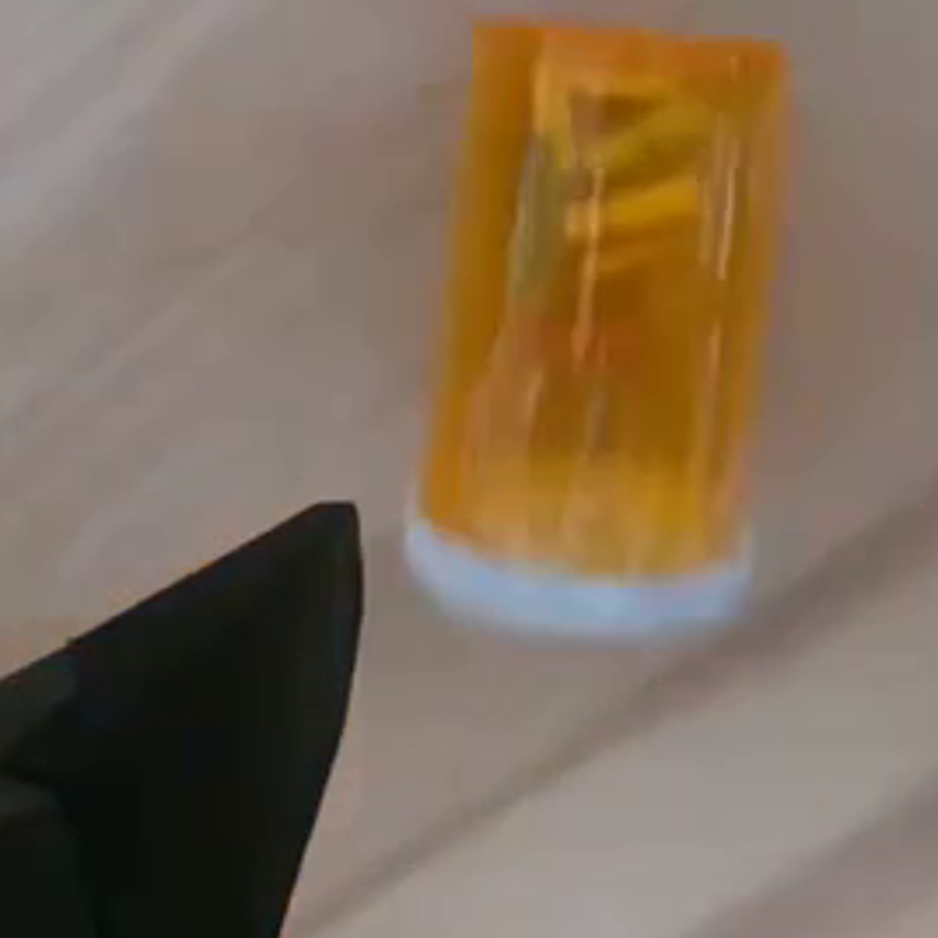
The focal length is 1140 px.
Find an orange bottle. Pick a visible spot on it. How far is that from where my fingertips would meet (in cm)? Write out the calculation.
Where the fingertips would meet: at (698, 558), depth ≈ 11.0 cm
Orange bottle: at (579, 502), depth ≈ 13.3 cm
Ahead = object depth − fingertip depth = 13.3 − 11.0 = 2.3 cm
Right of the fingertips ≈ -1.2 cm
Down from the fingertips ≈ -0.3 cm
Distance = √(ahead² + right² + down²) = √(2.3² + (-1.2)² + (-0.3)²) = 2.6 cm
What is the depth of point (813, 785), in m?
0.198
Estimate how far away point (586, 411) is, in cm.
13.4
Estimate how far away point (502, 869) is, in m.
0.197
